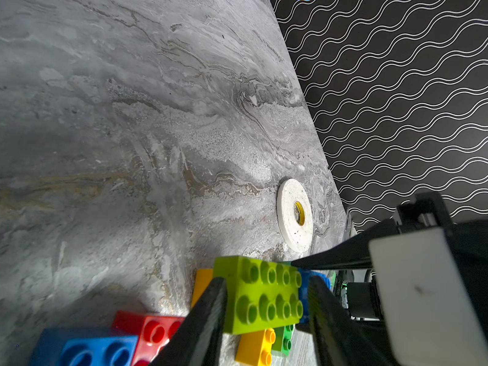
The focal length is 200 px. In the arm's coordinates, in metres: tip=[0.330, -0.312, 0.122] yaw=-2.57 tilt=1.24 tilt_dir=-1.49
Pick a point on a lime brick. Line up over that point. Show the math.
Lime brick: pixel (264, 304)
Spot straight below the gripper: (247, 289)
Gap right in the image ≈ 0.015 m
Gap up in the image ≈ -0.007 m
Image right, in the arm's axes = (cos(yaw), sin(yaw)) = (cos(-2.57), sin(-2.57)) = (-0.841, -0.541)
Image up, in the arm's axes = (-sin(yaw), cos(yaw)) = (0.541, -0.841)
Move = gap right × image right + gap up × image up = 0.015 × (-0.841, -0.541) + (-0.007) × (0.541, -0.841) = (-0.016, -0.002) m
New position = tip + move = (0.330, -0.312) + (-0.016, -0.002) = (0.314, -0.314) m
Distance to move = √((-0.016)² + (-0.002)²) = 0.016 m
Lined up before the move (within 0.02 m)? 0.016 < 0.02, so yes
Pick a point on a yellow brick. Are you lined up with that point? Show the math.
Yellow brick: pixel (254, 351)
Spot straight below the gripper: (247, 289)
Gap right in the image ≈ 0.105 m
Gap up in the image ≈ -0.045 m
Image right, in the arm's axes = (cos(yaw), sin(yaw)) = (cos(-2.57), sin(-2.57)) = (-0.841, -0.541)
Image up, in the arm's axes = (-sin(yaw), cos(yaw)) = (0.541, -0.841)
Move = gap right × image right + gap up × image up = 0.105 × (-0.841, -0.541) + (-0.045) × (0.541, -0.841) = (-0.113, -0.019) m
New position = tip + move = (0.330, -0.312) + (-0.113, -0.019) = (0.217, -0.331) m
Distance to move = √((-0.113)² + (-0.019)²) = 0.115 m
Lined up (within 0.02 m)? 0.115 ≥ 0.02, so no
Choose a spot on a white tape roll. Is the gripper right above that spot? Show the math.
White tape roll: pixel (293, 205)
Spot straight below the gripper: (247, 289)
Gap right in the image ≈ 0.211 m
Gap up in the image ≈ 0.129 m
Image right, in the arm's axes = (cos(yaw), sin(yaw)) = (cos(-2.57), sin(-2.57)) = (-0.841, -0.541)
Image up, in the arm's axes = (-sin(yaw), cos(yaw)) = (0.541, -0.841)
Move = gap right × image right + gap up × image up = 0.211 × (-0.841, -0.541) + 0.129 × (0.541, -0.841) = (-0.108, -0.223) m
New position = tip + move = (0.330, -0.312) + (-0.108, -0.223) = (0.222, -0.535) m
Distance to move = √((-0.108)² + (-0.223)²) = 0.248 m
Lined up (within 0.02 m)? 0.248 ≥ 0.02, so no
